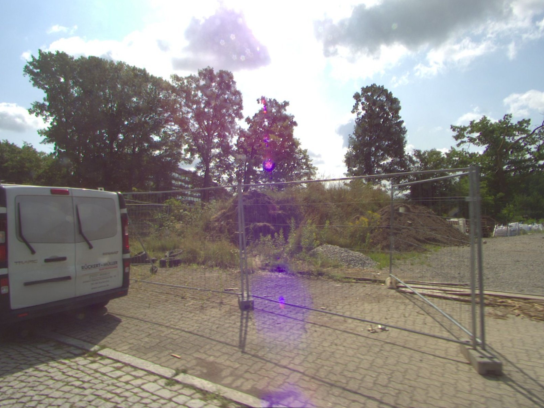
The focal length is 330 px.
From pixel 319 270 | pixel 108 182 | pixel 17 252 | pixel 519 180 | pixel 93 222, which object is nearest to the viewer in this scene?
pixel 17 252

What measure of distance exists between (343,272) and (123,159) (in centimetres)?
5809

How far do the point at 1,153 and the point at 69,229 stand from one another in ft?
273

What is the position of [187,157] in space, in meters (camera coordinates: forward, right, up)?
(65.92, -16.56, 8.72)

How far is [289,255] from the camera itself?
914 centimetres

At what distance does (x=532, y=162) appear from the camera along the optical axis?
49.1 m

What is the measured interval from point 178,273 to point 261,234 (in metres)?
2.94

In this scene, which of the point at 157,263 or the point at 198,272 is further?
the point at 157,263

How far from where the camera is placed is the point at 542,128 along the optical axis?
52.4 m

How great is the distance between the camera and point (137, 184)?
58.1 m

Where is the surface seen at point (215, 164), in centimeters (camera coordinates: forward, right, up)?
(5961, -1010, 684)

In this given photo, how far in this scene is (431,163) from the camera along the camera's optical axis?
151 feet

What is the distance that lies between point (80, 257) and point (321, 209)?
10.4m

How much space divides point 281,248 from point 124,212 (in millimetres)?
5366

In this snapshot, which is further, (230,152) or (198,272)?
(230,152)

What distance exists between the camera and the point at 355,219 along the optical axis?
47.4 ft

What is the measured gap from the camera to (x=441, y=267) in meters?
9.61

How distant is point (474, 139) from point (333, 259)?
5864 centimetres

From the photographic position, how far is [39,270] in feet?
14.0

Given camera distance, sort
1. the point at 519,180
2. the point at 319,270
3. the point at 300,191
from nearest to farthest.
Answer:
the point at 319,270 → the point at 300,191 → the point at 519,180

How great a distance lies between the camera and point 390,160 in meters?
53.9

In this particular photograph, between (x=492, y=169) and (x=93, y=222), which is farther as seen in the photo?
(x=492, y=169)

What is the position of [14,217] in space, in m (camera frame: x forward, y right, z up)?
(4.11, -3.18, -0.16)
